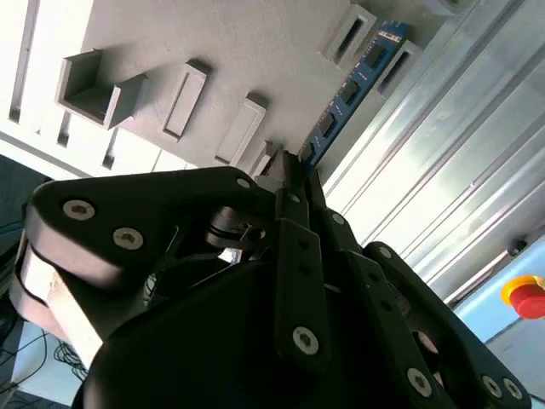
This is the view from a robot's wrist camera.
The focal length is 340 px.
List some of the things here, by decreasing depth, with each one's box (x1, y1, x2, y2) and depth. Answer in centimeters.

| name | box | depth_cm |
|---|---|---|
| red emergency stop button | [502, 276, 545, 320] | 27.7 |
| gray rectangular block | [248, 141, 278, 178] | 25.2 |
| gray rectangular block | [215, 97, 266, 166] | 24.5 |
| gray rectangular block | [163, 62, 207, 139] | 23.5 |
| gray slotted block | [56, 50, 146, 130] | 23.3 |
| gray rectangular block | [376, 41, 422, 99] | 21.0 |
| gray rectangular block | [320, 4, 376, 66] | 20.8 |

